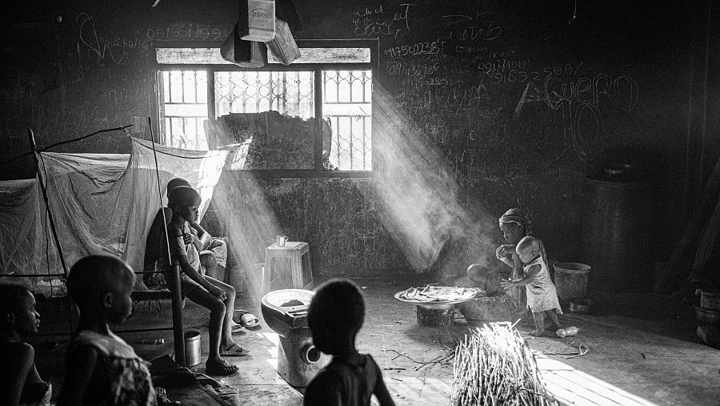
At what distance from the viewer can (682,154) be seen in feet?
28.6

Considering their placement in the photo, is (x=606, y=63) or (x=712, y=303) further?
(x=606, y=63)

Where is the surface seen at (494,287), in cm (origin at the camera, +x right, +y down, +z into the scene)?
(157, 98, 700)

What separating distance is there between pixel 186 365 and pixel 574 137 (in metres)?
6.24

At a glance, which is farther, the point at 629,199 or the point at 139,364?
the point at 629,199

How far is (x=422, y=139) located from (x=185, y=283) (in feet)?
14.9

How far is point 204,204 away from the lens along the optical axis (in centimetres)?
725

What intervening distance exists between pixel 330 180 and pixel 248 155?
1253 mm

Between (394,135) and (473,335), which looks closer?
(473,335)

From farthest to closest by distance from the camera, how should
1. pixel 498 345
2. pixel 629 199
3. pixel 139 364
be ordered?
1. pixel 629 199
2. pixel 498 345
3. pixel 139 364

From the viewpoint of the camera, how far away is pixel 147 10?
330 inches

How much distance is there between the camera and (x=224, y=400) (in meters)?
4.39

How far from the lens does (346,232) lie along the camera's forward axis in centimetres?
882

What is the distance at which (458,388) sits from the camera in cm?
423

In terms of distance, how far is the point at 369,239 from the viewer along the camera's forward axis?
8.84 m

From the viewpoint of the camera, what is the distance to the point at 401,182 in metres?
8.80

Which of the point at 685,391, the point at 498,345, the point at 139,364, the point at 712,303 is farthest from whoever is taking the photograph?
the point at 712,303

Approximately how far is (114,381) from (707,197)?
7.76m

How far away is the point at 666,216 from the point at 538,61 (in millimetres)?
2949

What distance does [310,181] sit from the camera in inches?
344

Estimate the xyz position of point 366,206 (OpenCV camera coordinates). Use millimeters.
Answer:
(100, 47, 8805)

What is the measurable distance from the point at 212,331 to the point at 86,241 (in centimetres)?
215

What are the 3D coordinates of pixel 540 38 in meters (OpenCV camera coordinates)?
(2.58, -2.34, 8.55)
